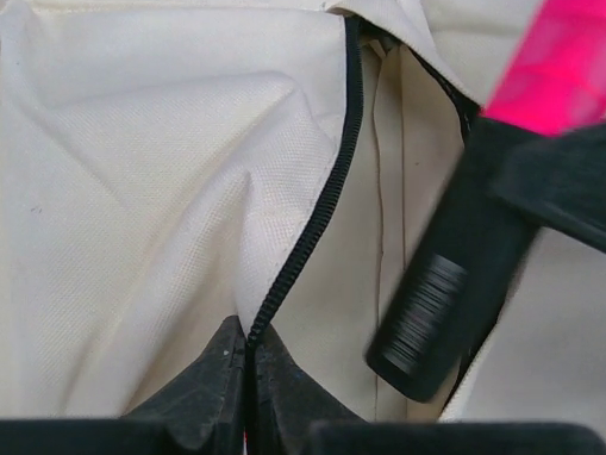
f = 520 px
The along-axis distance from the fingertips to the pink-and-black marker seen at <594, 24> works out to 3 centimeters.
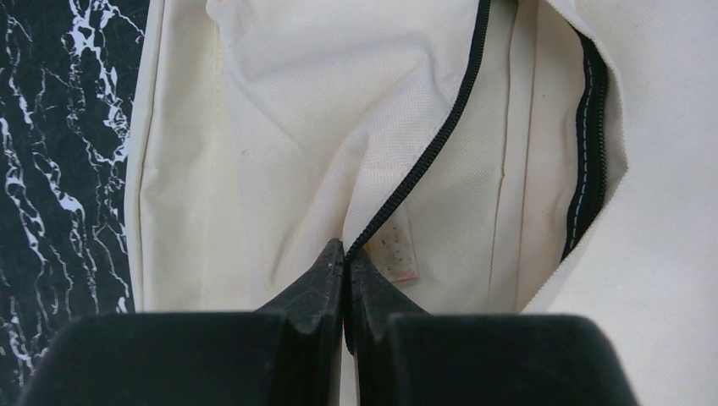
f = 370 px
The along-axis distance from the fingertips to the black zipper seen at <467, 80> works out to 6 centimeters.
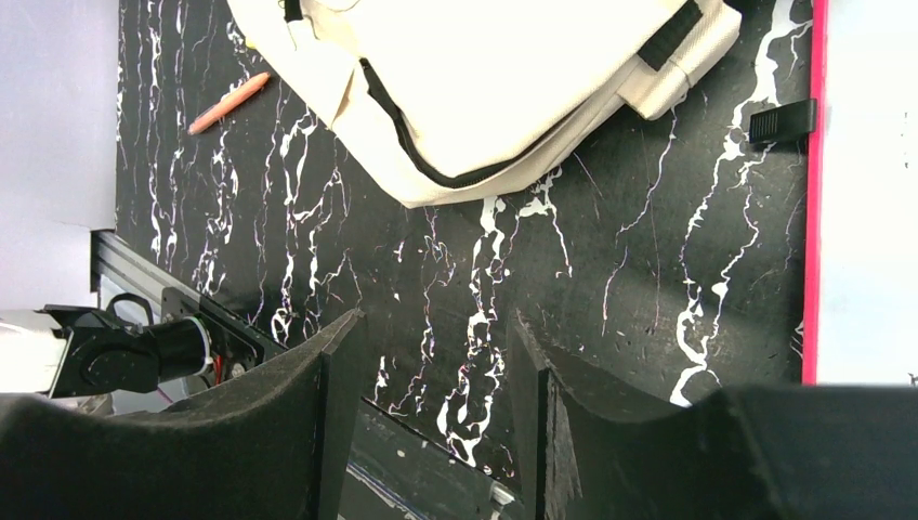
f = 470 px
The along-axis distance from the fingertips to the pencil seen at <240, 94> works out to 32 centimeters.
